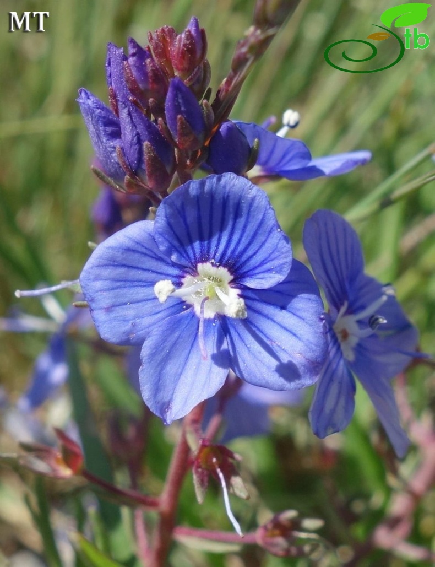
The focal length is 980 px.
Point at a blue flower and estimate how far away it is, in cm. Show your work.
Position in the image: (207, 296)
Edges: (107, 239), (321, 362)
Size in the image = √((321 - 107)² + (362 - 239)²) = 247 px
Actual size ≈ 1.2 cm
Distance = focal length · actual size / size in the image = 980 · 1.2 / 247 = 4.8 cm
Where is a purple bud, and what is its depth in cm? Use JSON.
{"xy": [126, 111], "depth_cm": 4.7}
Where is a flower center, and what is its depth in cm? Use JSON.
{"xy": [206, 292], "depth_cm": 5.0}
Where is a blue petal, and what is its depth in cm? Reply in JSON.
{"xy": [224, 230], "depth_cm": 4.8}
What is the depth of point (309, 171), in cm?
5.1
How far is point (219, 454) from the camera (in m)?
0.05
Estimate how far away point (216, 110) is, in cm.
4.9
